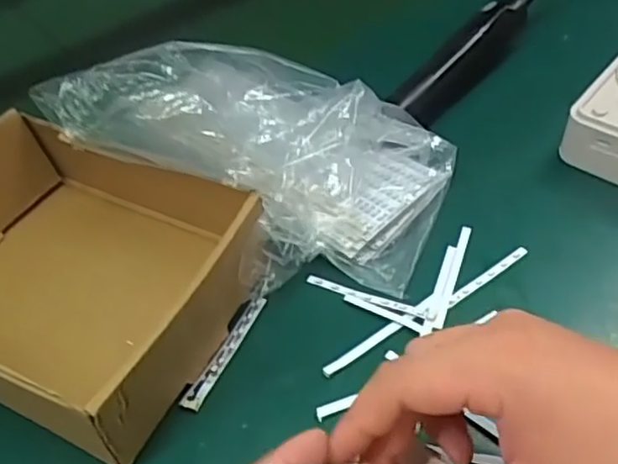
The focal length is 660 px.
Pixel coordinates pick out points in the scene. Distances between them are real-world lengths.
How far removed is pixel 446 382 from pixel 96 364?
0.801ft

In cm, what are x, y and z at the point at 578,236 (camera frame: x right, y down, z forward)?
(19.1, 0.3, 46.8)

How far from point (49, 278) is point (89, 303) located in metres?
0.038

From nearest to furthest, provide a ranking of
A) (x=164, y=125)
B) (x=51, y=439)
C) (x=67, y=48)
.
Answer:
1. (x=51, y=439)
2. (x=164, y=125)
3. (x=67, y=48)

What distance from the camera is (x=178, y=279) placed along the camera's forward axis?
45.6 centimetres

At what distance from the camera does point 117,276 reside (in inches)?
18.25

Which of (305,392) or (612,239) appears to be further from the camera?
(612,239)

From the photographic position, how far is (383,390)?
0.892ft

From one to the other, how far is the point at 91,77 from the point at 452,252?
268 millimetres

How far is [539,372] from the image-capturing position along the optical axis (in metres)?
0.248

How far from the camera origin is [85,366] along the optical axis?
415 mm

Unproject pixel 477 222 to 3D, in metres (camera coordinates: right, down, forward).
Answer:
(0.120, -0.007, 0.473)

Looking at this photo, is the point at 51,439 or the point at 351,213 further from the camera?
the point at 351,213

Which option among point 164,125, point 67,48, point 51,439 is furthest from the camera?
point 67,48

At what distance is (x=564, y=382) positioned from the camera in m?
0.246

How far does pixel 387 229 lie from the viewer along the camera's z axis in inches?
18.21

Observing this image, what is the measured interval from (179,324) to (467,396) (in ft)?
0.561

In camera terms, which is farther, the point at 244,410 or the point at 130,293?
the point at 130,293

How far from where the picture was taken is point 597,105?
481 mm

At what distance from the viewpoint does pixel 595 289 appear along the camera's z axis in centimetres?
43.2

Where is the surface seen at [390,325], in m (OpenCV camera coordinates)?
(0.052, 0.059, 0.417)

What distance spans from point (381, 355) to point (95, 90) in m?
0.249

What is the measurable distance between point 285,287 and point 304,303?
1.8 cm
